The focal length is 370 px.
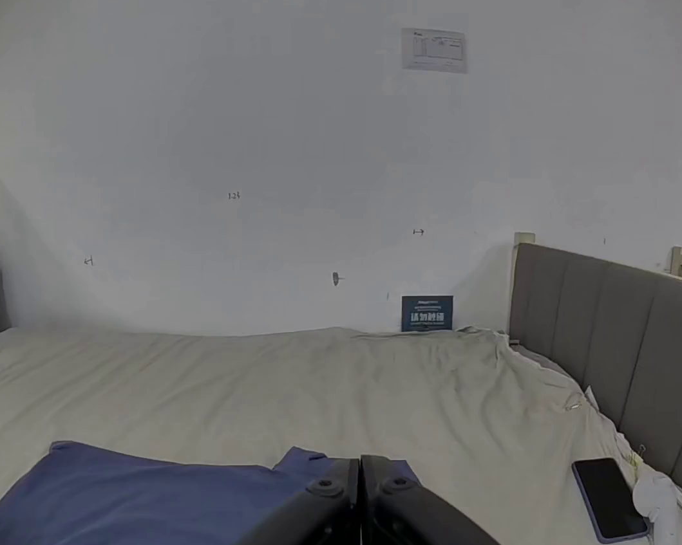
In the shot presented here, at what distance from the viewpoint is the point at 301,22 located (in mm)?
1092

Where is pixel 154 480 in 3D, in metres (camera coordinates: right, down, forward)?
(-0.296, 0.314, 0.462)

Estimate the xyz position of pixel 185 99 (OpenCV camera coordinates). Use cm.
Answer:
(-55.6, -61.9, 114.6)

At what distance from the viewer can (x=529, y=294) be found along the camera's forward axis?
0.96 m

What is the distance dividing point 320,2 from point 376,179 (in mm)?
687

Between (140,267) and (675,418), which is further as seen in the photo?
(140,267)

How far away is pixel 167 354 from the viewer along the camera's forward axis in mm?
1004

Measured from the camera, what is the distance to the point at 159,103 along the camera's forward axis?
1150 millimetres

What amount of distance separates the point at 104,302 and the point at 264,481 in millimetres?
1171

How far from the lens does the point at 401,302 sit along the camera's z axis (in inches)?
48.48

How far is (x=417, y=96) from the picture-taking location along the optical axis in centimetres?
112.5

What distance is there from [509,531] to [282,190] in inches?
43.63

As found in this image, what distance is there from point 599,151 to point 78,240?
2052 millimetres

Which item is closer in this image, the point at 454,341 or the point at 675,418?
the point at 675,418

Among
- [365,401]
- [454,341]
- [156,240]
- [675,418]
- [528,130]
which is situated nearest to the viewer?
[675,418]

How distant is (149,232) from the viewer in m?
1.23

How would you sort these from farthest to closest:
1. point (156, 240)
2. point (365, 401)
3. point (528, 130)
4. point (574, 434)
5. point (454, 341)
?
point (156, 240)
point (528, 130)
point (454, 341)
point (365, 401)
point (574, 434)

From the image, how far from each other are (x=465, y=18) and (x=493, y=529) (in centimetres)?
145.2

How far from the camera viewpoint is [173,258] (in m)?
1.24

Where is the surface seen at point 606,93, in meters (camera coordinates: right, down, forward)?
(1.010, -0.727, 1.071)

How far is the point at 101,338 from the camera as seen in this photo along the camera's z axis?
44.28 inches

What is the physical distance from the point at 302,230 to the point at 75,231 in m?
0.94

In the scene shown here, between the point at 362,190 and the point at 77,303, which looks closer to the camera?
the point at 362,190
